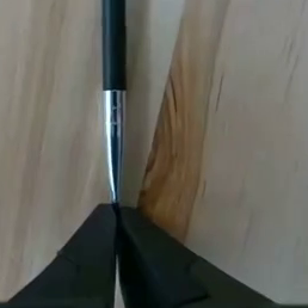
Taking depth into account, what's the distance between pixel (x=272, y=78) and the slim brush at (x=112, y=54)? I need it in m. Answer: 0.037 m
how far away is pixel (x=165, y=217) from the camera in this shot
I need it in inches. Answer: 3.9 in
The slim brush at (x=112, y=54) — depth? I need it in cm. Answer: 8.9 cm
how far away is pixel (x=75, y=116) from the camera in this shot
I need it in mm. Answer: 95 mm
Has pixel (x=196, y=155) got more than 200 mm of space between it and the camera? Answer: No
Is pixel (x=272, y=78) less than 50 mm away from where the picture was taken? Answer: No
